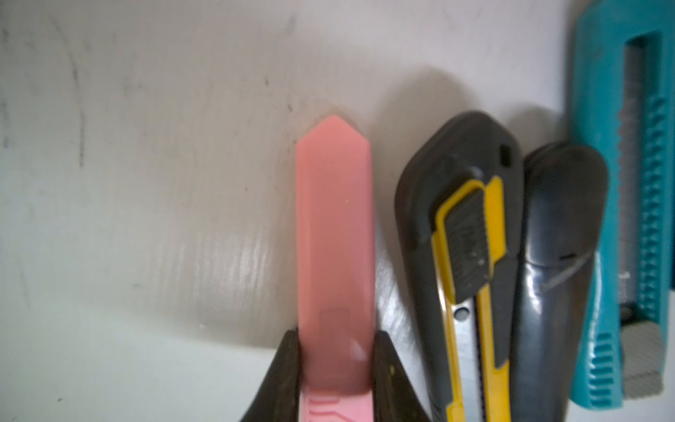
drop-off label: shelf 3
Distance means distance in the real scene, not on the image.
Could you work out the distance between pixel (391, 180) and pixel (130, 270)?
approx. 3.8 inches
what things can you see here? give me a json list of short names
["pink pointed object", "black and yellow cutter", "black handle-like object", "teal object with a slot", "gripper fingers", "pale surface"]
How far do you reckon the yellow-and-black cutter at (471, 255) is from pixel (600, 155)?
approx. 1.8 inches
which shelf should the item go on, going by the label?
shelf 3
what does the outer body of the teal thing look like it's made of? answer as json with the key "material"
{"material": "plastic"}
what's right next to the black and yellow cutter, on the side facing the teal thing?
a dark, glossy black handle-like object is lying right beside it.
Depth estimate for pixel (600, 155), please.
approx. 2.7 inches
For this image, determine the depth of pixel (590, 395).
approx. 3.7 inches
